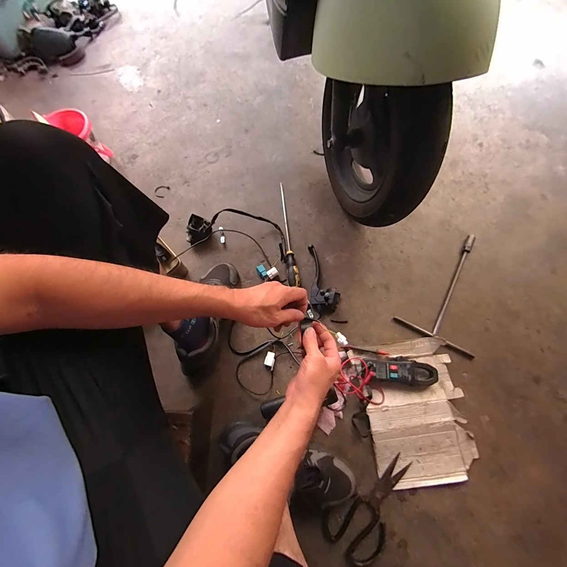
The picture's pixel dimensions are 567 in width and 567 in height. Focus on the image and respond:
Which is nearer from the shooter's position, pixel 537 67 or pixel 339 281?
pixel 339 281

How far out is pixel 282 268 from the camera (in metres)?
0.703

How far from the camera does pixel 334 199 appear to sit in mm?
789

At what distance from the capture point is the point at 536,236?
2.452 ft

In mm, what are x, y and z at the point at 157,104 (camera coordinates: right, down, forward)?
(-465, -656, 949)

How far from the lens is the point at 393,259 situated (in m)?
0.719

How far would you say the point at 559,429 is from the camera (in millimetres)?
595

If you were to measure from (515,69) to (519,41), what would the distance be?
18.8cm

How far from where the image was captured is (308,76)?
976 mm

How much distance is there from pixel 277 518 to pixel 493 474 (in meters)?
0.564

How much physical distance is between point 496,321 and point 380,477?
0.470m

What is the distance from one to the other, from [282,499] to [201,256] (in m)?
0.588

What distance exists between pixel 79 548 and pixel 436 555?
668mm

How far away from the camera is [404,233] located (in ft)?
2.437

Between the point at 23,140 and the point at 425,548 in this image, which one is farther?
the point at 425,548

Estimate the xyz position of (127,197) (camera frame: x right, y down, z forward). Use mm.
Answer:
(-253, -139, 414)

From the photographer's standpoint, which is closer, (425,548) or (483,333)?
(425,548)

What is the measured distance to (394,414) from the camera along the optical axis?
583 mm

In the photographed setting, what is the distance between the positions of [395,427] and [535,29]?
160.6 centimetres

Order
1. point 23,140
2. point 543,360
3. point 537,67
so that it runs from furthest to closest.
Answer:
point 537,67
point 543,360
point 23,140

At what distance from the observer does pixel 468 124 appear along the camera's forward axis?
881mm

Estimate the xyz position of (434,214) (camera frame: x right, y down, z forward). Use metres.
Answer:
(0.435, -0.199, 0.769)

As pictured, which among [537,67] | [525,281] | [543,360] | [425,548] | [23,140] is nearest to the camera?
[23,140]
